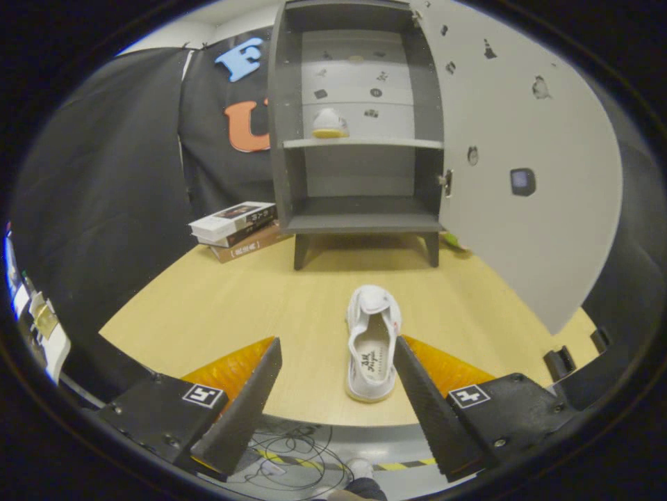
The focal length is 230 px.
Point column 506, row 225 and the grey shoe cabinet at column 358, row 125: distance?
55.1 centimetres.
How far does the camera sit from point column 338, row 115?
38.6 centimetres.
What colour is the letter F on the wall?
The letter F is blue.
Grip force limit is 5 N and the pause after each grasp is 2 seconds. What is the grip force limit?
The grip force limit is 5 N.
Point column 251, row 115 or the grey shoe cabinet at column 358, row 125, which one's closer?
The grey shoe cabinet at column 358, row 125.
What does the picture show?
A gripper reaches towards a white shoe on a table, in front of an open grey cabinet with another shoe on its shelf and a stack of books beside it.
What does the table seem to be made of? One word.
Wood
